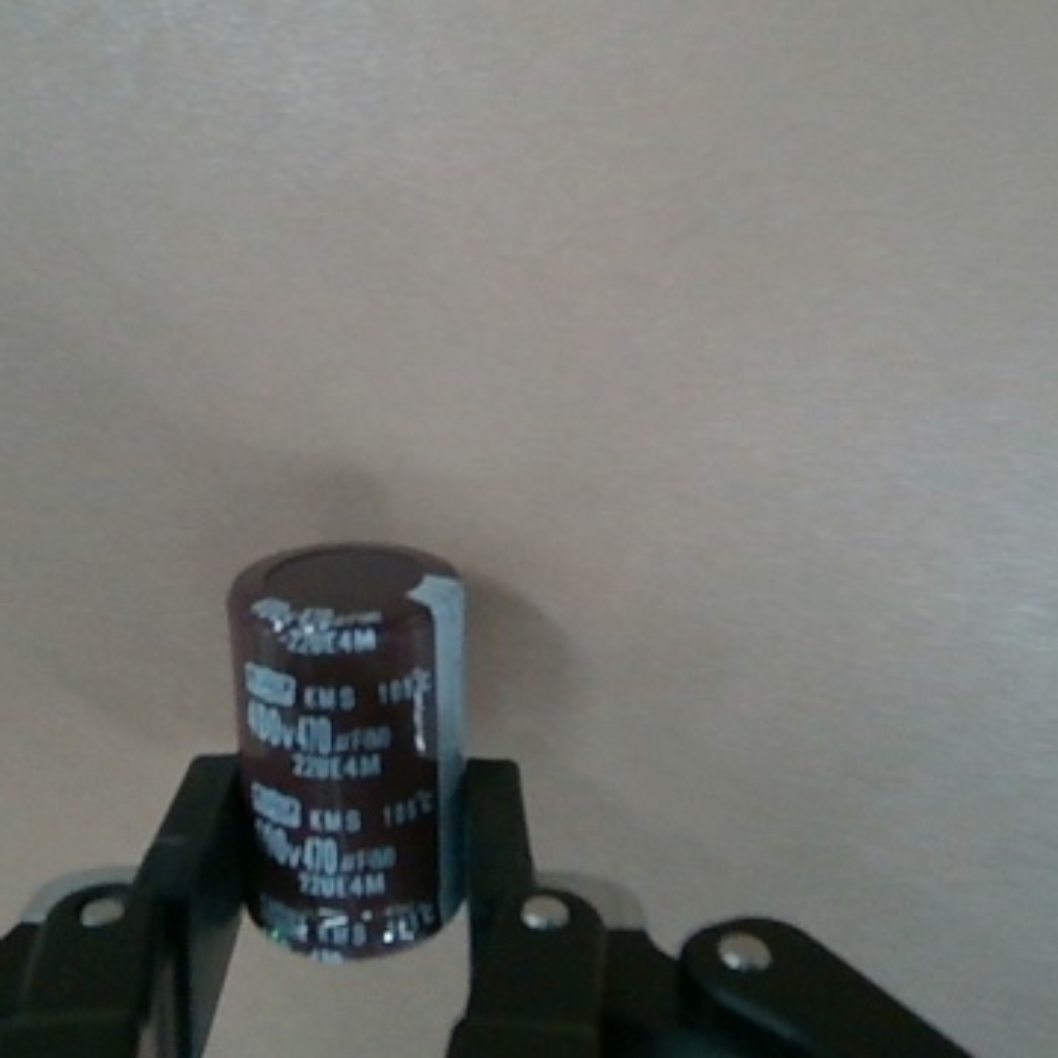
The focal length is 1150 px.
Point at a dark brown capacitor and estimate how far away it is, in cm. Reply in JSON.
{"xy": [344, 749], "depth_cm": 13.6}
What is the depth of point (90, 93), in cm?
17.7
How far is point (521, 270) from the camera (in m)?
0.174
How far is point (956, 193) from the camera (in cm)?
16.7
